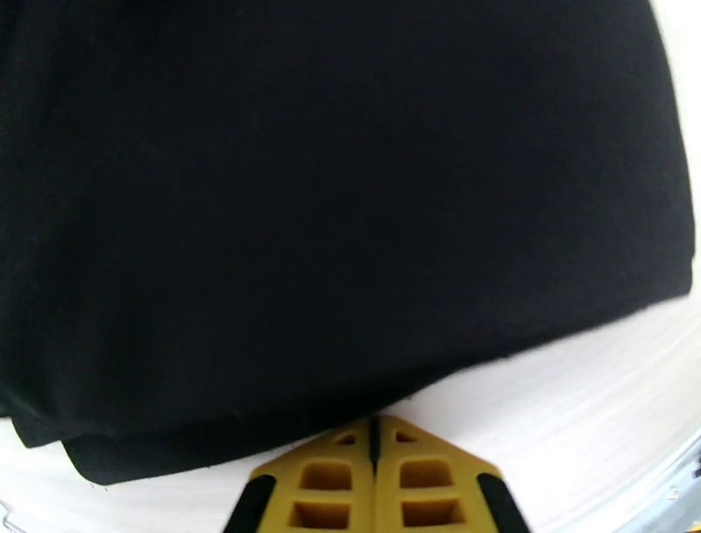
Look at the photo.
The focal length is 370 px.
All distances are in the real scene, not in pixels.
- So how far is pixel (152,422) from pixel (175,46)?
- Roughly 3.8 inches in a straight line.
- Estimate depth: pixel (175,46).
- It's about 2.4 inches away.
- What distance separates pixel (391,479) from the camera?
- Depth: 2.4 inches.
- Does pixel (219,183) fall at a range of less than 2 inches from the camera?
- No
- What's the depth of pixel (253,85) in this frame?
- Estimated at 2.6 inches.
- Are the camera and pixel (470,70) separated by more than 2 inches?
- Yes
